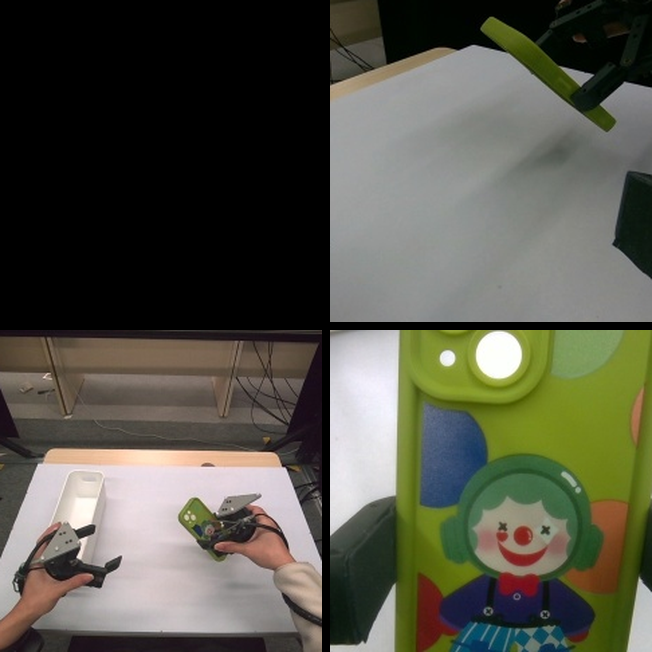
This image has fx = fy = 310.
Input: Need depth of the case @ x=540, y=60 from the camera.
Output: 23.6 centimeters
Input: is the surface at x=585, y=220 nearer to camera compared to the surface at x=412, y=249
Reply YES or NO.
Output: NO
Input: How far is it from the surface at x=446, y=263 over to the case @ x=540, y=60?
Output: 17.0 centimeters
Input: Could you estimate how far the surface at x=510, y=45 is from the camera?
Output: 23.4 centimeters
